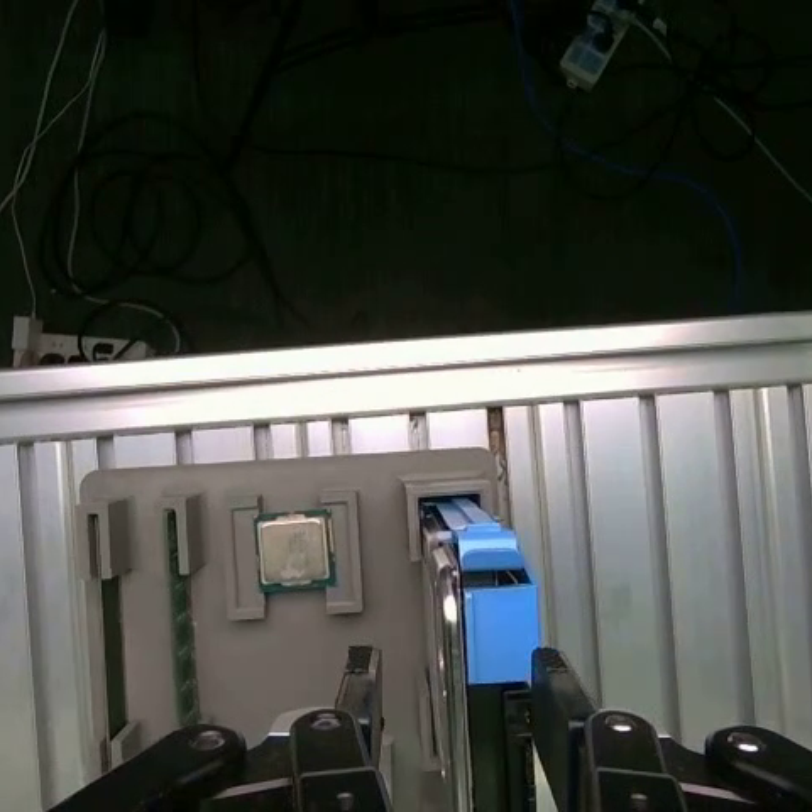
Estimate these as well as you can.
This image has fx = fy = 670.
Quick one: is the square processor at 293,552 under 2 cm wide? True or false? False
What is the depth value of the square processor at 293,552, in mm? 320 mm
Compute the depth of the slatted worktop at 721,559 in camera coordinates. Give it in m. 0.347 m
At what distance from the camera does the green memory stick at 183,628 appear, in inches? 12.4 in
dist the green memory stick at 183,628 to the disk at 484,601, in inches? 7.5 in
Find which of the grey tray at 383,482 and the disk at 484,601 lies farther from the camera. The grey tray
